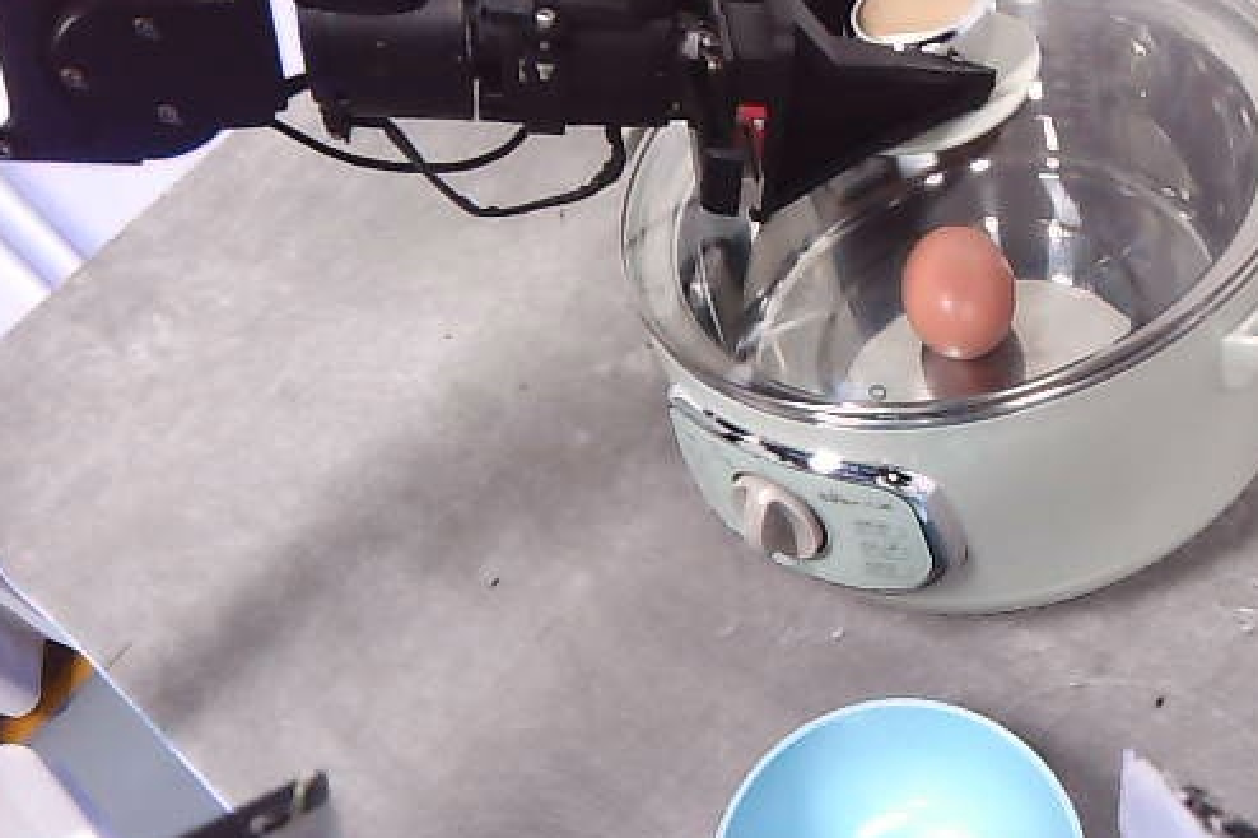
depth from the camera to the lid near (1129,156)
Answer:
approximately 45.2 centimetres
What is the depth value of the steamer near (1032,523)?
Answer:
approximately 38.1 centimetres
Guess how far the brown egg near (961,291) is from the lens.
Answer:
approximately 43.4 centimetres
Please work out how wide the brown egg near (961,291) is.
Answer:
approximately 4.2 centimetres
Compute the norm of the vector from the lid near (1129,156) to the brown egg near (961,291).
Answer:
approximately 9.2 centimetres
